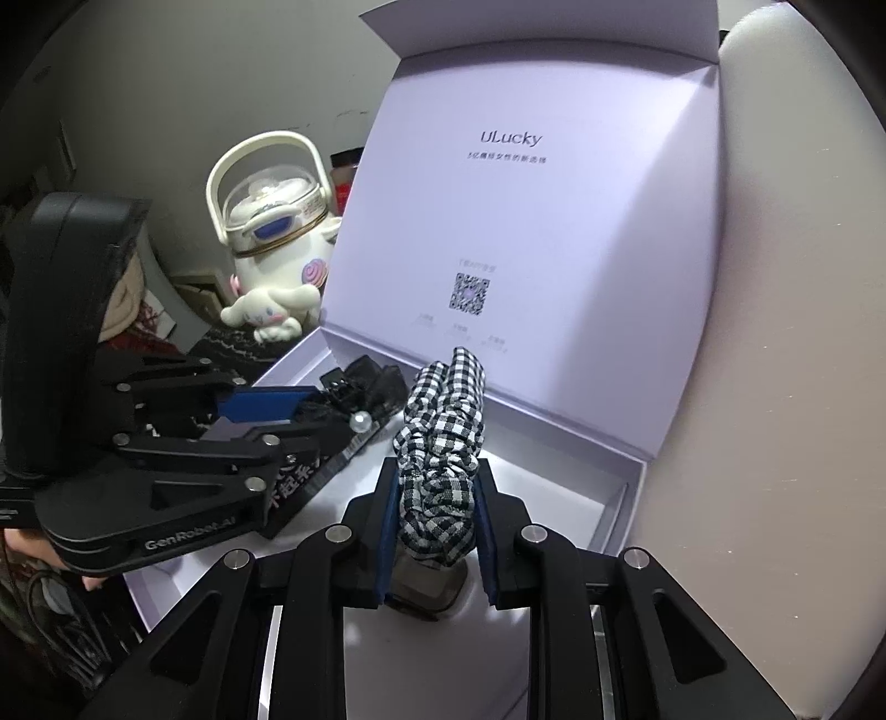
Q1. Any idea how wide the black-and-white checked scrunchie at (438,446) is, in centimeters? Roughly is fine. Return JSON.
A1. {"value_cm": 3}

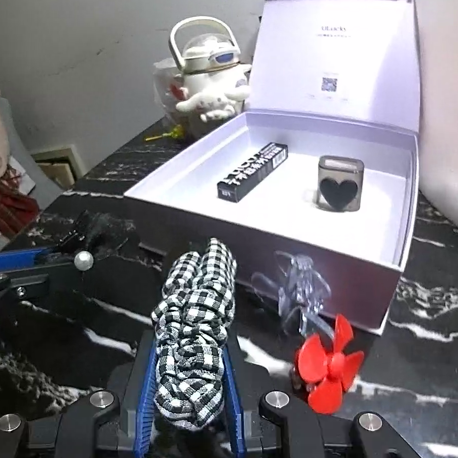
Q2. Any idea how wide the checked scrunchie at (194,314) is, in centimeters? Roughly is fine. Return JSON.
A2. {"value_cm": 3}

